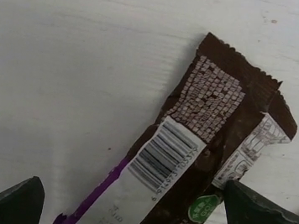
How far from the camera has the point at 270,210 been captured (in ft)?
0.334

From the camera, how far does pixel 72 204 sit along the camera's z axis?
15.9cm

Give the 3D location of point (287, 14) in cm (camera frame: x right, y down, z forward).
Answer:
(6.4, -4.5, 15.8)

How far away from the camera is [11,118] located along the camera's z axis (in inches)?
6.00

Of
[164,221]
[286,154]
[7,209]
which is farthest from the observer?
[286,154]

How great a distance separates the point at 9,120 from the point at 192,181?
88 mm

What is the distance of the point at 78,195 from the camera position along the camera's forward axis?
0.159 metres

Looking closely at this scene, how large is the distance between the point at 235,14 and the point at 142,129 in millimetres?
68

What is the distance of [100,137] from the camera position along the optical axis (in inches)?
6.18

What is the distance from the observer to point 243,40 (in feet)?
0.518

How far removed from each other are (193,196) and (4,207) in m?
0.076

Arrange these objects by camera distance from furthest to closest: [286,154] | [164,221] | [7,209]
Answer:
[286,154] → [164,221] → [7,209]

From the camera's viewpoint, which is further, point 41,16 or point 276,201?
point 276,201

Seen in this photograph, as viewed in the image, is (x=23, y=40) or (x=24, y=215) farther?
(x=23, y=40)

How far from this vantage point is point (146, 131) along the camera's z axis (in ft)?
0.485

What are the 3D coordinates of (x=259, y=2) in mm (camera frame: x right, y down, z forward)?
(50, -49, 156)

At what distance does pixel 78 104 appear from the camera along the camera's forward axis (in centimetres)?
15.5

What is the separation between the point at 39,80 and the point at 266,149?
11.5 cm

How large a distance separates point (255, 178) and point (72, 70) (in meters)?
0.105

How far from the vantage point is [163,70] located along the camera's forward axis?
0.156 metres

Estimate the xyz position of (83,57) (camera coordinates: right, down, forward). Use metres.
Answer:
(-0.030, -0.024, 0.152)

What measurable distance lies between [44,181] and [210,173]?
0.079 m

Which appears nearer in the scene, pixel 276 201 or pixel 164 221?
pixel 164 221
